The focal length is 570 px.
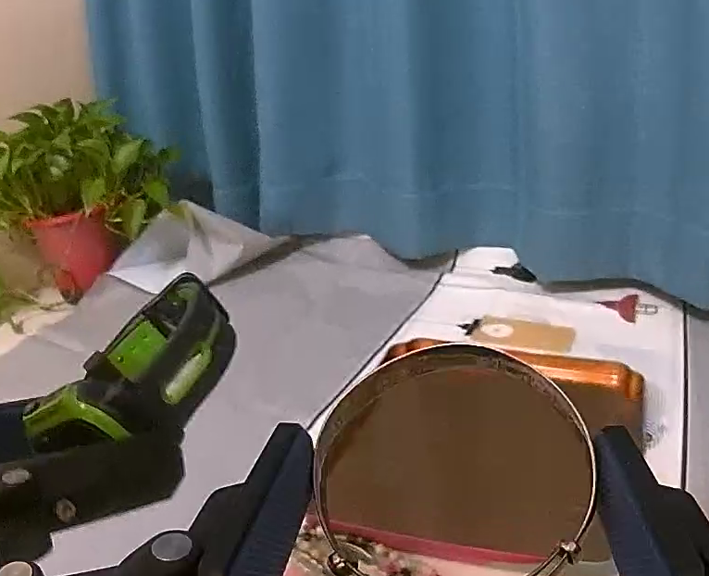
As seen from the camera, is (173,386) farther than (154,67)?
No

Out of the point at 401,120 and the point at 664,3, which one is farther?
the point at 401,120

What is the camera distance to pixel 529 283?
73.2cm

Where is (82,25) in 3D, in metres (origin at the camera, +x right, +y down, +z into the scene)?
(-0.530, -0.480, 0.907)

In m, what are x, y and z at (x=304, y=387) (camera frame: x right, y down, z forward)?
(-0.052, 0.100, 0.572)

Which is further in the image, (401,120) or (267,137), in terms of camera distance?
(267,137)

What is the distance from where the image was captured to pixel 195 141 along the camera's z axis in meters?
0.914

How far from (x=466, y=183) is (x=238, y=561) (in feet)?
2.379

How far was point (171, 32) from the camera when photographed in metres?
0.844

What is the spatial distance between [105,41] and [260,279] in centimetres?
54.7

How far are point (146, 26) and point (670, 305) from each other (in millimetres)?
894

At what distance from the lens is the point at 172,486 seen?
0.479 ft

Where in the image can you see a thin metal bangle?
[457,482]

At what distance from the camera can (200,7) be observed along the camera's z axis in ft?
2.523

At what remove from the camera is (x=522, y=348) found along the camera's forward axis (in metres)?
0.587

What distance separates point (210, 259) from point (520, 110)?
1.581ft

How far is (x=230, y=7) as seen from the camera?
2.558ft

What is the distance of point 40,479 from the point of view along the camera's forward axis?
11.3cm

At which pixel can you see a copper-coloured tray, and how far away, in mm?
[610, 376], 501 mm
